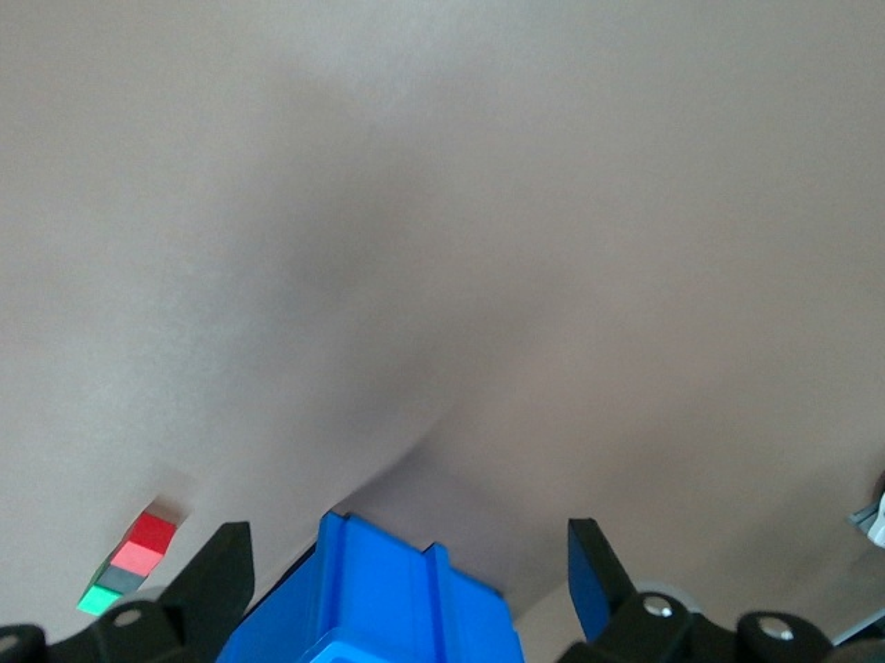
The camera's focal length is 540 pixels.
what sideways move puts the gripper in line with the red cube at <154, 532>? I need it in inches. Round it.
left: 10 in
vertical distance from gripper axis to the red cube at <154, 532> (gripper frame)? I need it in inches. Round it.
down: 6 in
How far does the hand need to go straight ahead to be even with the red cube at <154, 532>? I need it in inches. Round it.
about 12 in
